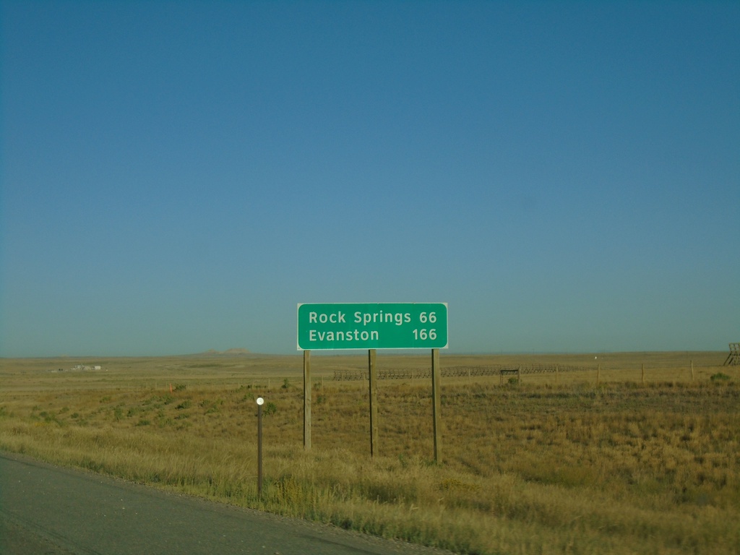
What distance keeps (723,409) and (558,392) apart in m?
11.3

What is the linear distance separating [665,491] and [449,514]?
25.1 feet

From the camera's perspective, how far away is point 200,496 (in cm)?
1114

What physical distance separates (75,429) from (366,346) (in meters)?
12.5

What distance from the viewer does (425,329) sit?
17.3 metres

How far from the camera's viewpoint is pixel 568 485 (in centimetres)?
1525

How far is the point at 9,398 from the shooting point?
2335 inches

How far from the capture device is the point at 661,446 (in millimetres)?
20844

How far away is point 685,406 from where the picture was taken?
2862cm

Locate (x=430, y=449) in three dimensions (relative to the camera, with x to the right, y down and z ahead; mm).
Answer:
(2033, 5782, 22938)

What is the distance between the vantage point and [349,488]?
11328 millimetres

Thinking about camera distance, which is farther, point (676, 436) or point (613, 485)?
point (676, 436)

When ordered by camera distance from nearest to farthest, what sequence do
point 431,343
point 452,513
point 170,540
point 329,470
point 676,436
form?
point 170,540, point 452,513, point 329,470, point 431,343, point 676,436

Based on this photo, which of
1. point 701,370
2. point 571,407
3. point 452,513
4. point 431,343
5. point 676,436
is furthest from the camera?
point 701,370

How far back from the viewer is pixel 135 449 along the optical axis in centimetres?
1711

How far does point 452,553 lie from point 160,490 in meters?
6.08

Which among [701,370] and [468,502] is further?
[701,370]

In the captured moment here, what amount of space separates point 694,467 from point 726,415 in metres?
8.19

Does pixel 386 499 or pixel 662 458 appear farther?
pixel 662 458

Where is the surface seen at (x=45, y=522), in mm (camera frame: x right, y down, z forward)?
(-4245, 3206, 8898)

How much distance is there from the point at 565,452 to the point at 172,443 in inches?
468

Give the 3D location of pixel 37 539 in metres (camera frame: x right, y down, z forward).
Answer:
(-3.93, 3.10, 8.06)

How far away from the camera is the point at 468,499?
10.6 meters
